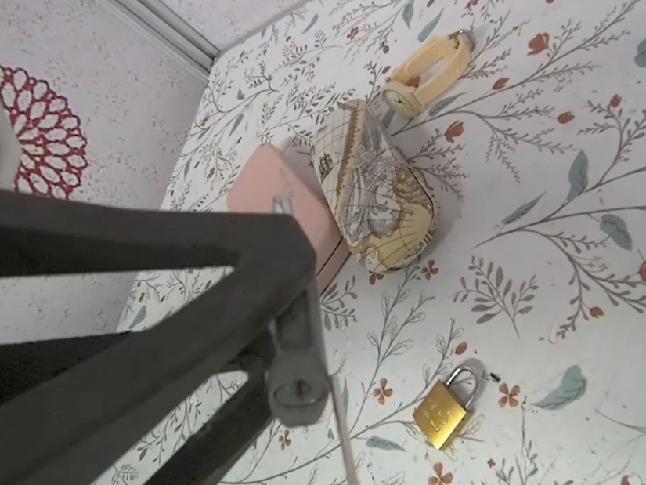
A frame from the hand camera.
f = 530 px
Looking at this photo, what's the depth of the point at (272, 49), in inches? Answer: 24.9
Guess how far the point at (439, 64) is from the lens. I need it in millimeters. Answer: 387
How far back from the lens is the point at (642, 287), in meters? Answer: 0.229
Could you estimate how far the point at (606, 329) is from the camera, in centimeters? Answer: 23.4
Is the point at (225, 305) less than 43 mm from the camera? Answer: no
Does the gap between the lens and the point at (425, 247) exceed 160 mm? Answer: yes
